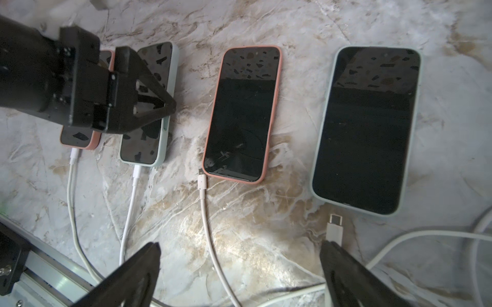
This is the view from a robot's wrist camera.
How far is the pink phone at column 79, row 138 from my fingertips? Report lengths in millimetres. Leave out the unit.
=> 301
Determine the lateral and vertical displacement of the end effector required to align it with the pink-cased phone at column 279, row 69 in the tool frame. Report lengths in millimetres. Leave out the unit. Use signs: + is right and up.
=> [39, 79]
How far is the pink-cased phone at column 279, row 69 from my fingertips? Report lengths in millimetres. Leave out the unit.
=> 171
